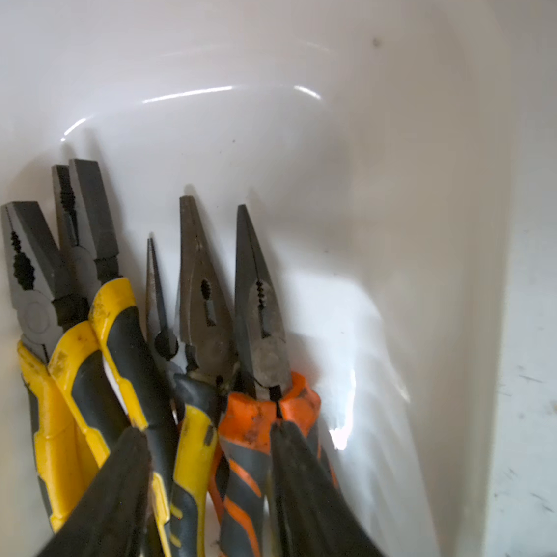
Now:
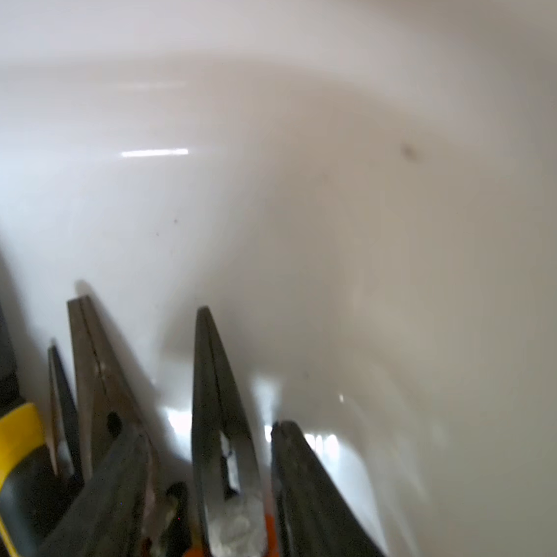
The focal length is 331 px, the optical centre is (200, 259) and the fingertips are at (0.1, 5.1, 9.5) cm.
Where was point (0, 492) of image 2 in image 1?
[109, 330]
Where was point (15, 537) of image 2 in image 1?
[118, 363]
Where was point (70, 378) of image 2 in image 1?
[163, 260]
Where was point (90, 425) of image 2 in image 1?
[190, 285]
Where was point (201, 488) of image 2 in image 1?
[247, 331]
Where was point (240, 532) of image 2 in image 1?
[272, 364]
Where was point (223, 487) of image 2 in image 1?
[260, 330]
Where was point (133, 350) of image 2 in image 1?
[216, 236]
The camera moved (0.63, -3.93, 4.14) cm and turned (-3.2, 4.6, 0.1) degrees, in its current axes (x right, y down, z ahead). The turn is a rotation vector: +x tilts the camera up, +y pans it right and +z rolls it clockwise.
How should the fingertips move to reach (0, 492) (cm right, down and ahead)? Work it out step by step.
In image 1: (109, 330)
Lens distortion: small
Without the rotation = (109, 330) rotated by (3.2, -4.6, -0.1) degrees = (81, 313)
Parallax in y = 313 − 492 = -179 px
Pixels from centre = 313 − 259 = 54 px
Depth = (focal length × move down − pixels from centre × move ahead) / parallax = (331 × (-3.93) − 54 × 4.14) / (-179) = (-1300.83 − 223.56) / (-179) = -1524.39 / (-179) = 8.5 cm
Right of the camera ≈ -5.2 cm
Down from the camera ≈ 5.6 cm
Offset = (right, down, depth) − fingertips = (-5.2, 5.6, 8.5) − (0.1, 5.1, 9.5) = (-5.3, 0.5, -1.0) cm
Between the fingers? no
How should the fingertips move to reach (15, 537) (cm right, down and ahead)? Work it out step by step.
In image 1: (118, 363)
Lens distortion: small
Without the rotation = (118, 363) rotated by (3.2, -4.6, -0.1) degrees = (91, 345)
Parallax in y = 345 − 537 = -192 px
Pixels from centre = 345 − 259 = 86 px
Depth = (focal length × move down − pixels from centre × move ahead) / parallax = (331 × (-3.93) − 86 × 4.14) / (-192) = (-1300.83 − 356.04) / (-192) = -1656.87 / (-192) = 8.6 cm
Right of the camera ≈ -4.9 cm
Down from the camera ≈ 6.8 cm
Offset = (right, down, depth) − fingertips = (-4.9, 6.8, 8.6) − (0.1, 5.1, 9.5) = (-5.0, 1.7, -0.9) cm
Between the fingers? maybe
